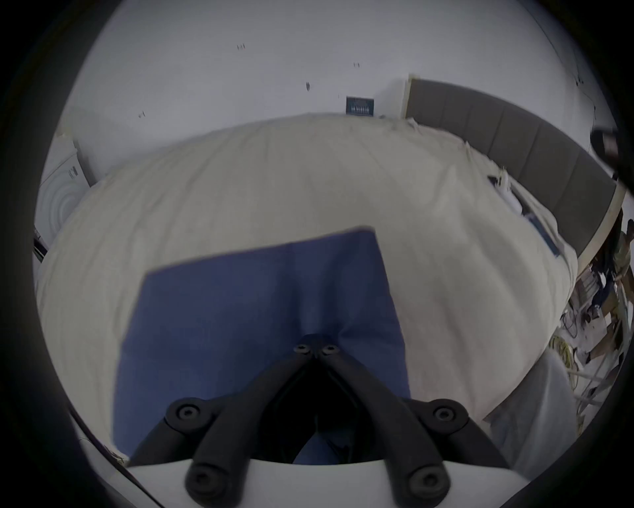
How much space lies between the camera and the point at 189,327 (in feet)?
0.433

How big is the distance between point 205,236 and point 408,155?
0.467 metres

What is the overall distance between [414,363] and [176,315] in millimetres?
215

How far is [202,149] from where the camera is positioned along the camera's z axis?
44.0cm

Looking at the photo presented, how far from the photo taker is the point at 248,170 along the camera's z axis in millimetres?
315

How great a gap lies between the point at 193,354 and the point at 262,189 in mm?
240

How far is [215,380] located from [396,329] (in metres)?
0.150

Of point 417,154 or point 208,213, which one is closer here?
point 208,213

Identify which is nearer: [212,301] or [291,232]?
[212,301]

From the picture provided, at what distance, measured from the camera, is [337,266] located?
17.6cm

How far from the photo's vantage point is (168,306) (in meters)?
0.142

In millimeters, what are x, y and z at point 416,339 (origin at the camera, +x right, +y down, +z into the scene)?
(86, 74, 138)

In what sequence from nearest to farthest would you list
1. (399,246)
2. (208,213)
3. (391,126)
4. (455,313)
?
(455,313) → (399,246) → (208,213) → (391,126)

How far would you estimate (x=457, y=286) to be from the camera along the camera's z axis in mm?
170

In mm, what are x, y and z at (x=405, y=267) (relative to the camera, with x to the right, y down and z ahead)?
(95, 14, 187)

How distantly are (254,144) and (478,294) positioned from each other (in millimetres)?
562

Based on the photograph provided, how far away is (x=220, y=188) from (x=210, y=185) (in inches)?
1.16

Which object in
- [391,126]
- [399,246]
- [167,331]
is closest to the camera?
[167,331]

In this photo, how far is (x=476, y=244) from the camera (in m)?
0.212

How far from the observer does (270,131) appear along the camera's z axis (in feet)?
1.748

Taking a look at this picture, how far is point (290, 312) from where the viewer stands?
14.7 cm

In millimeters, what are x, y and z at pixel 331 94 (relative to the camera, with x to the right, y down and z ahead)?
(73, -878, 780)
